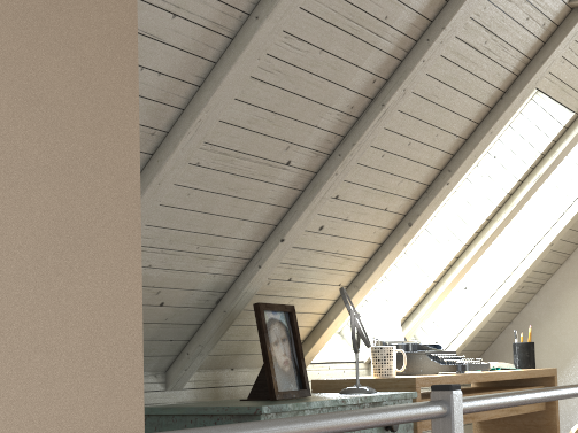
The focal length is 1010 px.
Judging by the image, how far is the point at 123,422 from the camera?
5.21 feet

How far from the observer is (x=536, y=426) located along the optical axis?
411cm

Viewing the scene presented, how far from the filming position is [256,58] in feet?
7.06

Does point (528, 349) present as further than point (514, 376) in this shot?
Yes

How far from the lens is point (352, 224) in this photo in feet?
9.92

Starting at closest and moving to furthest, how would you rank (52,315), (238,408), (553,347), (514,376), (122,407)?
(52,315), (122,407), (238,408), (514,376), (553,347)

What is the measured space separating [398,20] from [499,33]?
0.47 m

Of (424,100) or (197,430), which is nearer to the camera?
(197,430)

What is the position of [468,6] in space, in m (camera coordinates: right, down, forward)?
(0.45, -0.52, 2.53)

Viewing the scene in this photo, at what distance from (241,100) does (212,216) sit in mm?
360

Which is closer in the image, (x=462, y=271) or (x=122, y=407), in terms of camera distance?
(x=122, y=407)

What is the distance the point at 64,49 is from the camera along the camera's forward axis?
5.17 feet

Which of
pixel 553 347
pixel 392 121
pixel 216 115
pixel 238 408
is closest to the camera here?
pixel 216 115

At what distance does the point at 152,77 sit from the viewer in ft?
6.75

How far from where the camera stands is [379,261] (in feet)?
10.6

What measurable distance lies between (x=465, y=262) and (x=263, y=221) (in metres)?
1.27

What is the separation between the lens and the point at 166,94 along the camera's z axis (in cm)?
212

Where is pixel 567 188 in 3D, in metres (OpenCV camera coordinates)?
(1.15, -0.11, 4.15)

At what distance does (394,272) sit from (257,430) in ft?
9.64

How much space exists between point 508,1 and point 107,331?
1621mm

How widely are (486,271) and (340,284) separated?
1.25 metres

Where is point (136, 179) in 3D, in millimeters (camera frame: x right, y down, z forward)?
(-249, -59, 1677)

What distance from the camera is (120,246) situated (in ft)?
5.34
